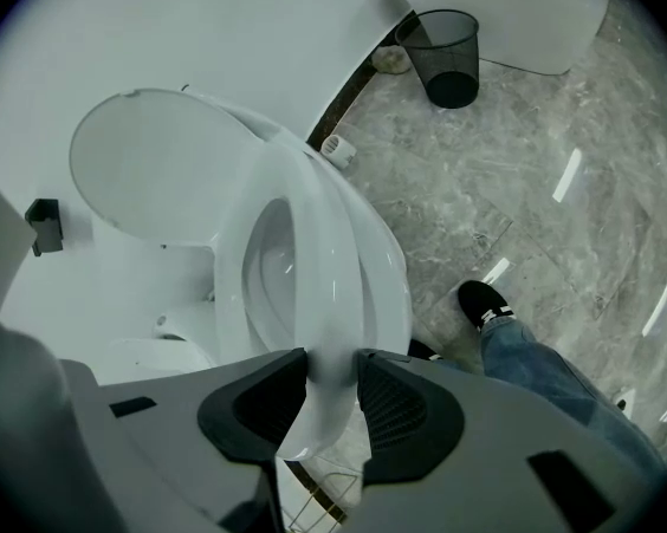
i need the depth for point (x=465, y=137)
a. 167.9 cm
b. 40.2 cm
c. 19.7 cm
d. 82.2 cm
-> b
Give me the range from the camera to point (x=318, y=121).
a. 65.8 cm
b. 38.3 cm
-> a
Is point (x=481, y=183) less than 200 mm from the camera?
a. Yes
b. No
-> b
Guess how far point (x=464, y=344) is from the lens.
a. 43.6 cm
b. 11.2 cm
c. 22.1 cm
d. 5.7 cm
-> a
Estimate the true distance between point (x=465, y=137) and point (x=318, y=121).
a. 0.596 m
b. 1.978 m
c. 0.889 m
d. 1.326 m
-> a
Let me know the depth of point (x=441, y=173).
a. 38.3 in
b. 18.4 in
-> b
